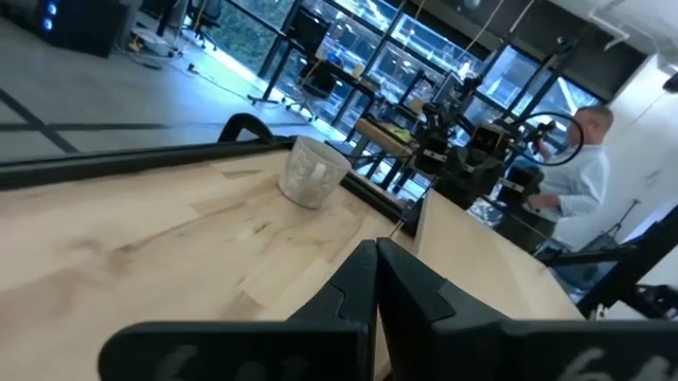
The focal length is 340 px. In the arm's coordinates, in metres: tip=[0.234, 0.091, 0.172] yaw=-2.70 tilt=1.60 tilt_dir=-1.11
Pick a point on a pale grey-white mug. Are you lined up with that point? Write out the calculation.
Pale grey-white mug: pixel (313, 171)
Where the gripper would land, going straight down: below the picture
Offset right in the picture ~ -0.010 m
Offset up in the picture ~ 0.426 m
Picture right, in the arm's axes = (cos(yaw), sin(yaw)) = (cos(-2.70), sin(-2.70)) = (-0.904, -0.427)
Picture up, in the arm's axes = (-sin(yaw), cos(yaw)) = (0.427, -0.904)
Move = offset right * picture right + offset up * picture up = -0.010 * (-0.904, -0.427) + 0.426 * (0.427, -0.904) = (0.191, -0.381) m
Goal = tip + move = (0.234, 0.091) + (0.191, -0.381) = (0.425, -0.290) m
Length of the move = sqrt(0.191**2 + (-0.381)**2) = 0.426 m
Lined up (within 0.02 m)? 0.426 >= 0.02, so no
